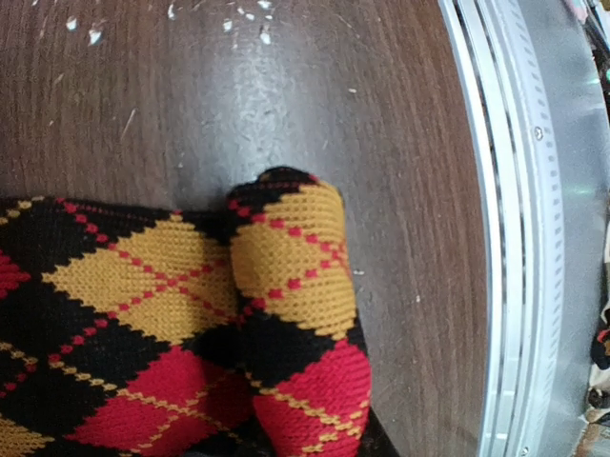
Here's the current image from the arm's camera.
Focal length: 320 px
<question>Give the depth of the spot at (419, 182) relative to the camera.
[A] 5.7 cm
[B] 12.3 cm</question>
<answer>[B] 12.3 cm</answer>
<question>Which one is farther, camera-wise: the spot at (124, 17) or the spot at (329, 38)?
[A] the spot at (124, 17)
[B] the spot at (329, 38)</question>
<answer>[B] the spot at (329, 38)</answer>
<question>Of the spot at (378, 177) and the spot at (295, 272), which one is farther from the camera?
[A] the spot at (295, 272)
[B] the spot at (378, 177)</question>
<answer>[B] the spot at (378, 177)</answer>
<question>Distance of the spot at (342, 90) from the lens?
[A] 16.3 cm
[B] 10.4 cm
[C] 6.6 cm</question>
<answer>[B] 10.4 cm</answer>
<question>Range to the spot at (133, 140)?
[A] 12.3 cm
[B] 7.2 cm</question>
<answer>[B] 7.2 cm</answer>
